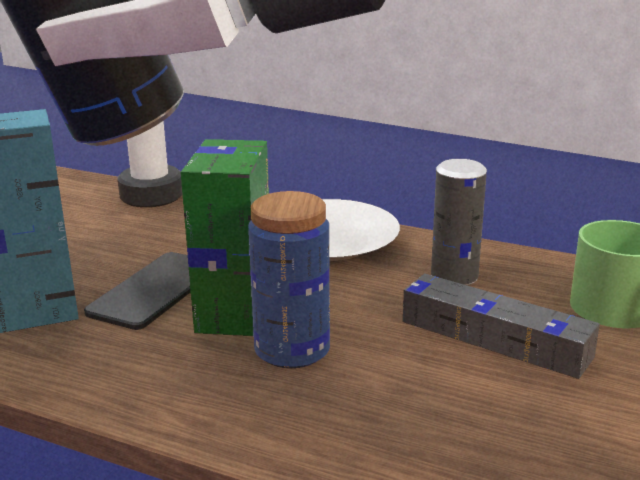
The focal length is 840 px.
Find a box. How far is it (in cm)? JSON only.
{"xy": [222, 231], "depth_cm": 78.8}
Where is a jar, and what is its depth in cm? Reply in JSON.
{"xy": [290, 278], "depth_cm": 73.5}
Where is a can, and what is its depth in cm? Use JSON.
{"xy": [458, 220], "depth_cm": 88.6}
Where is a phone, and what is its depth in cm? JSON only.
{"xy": [144, 293], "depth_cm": 90.0}
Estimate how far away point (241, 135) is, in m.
4.484
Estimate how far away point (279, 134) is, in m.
4.494
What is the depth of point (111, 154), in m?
4.217
